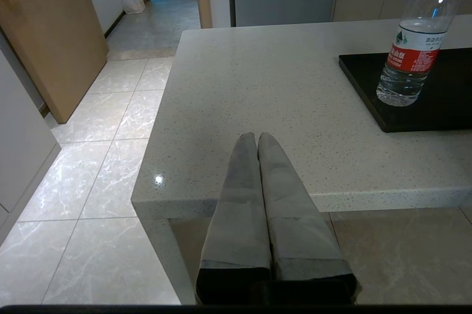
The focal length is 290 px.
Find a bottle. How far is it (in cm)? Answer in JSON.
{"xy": [429, 14], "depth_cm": 39.4}
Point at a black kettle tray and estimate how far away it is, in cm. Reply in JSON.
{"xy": [452, 106], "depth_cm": 47.8}
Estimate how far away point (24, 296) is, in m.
1.149
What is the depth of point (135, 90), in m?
2.365
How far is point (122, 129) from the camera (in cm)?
195.4
